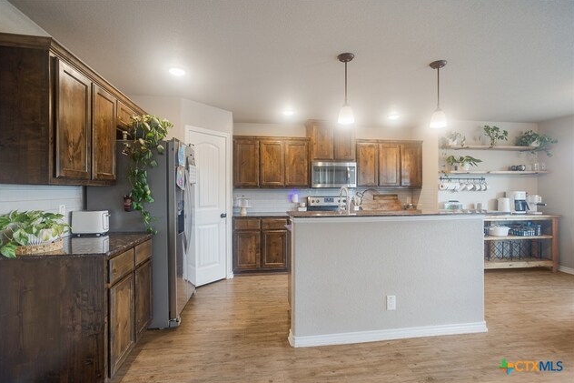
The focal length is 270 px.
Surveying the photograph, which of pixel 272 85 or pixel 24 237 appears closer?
pixel 24 237

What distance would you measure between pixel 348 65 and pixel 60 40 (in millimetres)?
2432

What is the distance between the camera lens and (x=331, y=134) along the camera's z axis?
4.60 metres

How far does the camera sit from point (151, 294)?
2.44m

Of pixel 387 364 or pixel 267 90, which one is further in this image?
pixel 267 90

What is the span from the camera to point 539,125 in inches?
191

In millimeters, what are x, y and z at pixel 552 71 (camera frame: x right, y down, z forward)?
(2680, -1211, 2720)

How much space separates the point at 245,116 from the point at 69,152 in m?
2.86

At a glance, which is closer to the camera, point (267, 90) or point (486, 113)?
point (267, 90)

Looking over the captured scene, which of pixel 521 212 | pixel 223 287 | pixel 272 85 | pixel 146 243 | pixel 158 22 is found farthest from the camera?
pixel 521 212

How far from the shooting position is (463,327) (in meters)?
2.48

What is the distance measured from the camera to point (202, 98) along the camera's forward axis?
11.5 ft

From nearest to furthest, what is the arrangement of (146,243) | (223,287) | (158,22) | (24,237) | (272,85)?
(24,237)
(158,22)
(146,243)
(272,85)
(223,287)

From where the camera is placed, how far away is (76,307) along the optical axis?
5.33 ft

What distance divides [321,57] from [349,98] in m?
1.20

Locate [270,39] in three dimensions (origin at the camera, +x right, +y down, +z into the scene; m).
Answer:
(-0.13, -1.20, 2.11)

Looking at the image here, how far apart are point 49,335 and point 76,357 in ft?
0.68

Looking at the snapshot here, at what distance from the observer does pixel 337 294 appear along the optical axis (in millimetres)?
2318

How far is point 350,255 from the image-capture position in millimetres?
2331

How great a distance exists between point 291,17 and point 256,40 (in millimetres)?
394

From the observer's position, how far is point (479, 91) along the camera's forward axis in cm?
327

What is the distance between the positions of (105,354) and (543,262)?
596cm

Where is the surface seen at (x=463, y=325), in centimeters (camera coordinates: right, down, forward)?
(163, 123, 248)
